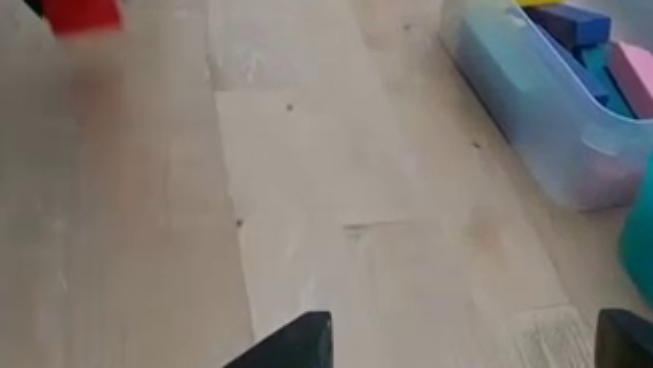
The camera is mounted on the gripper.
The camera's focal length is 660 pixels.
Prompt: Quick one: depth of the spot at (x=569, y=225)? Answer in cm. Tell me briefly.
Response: About 31.5 centimetres from the camera.

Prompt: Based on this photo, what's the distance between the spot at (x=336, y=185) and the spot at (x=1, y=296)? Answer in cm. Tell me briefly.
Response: Estimated: 14.4 centimetres.

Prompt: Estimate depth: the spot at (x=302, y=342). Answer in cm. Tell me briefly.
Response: About 9.2 centimetres from the camera.

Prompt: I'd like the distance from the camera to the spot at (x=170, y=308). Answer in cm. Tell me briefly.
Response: I'd say 25.5 centimetres.

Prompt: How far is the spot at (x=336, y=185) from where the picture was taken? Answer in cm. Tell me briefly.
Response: It's about 31.4 centimetres away.

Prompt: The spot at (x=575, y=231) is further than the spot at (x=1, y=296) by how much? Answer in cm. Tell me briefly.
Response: 6.1 centimetres behind.

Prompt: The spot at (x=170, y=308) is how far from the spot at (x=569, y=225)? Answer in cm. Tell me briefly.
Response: 19.1 centimetres

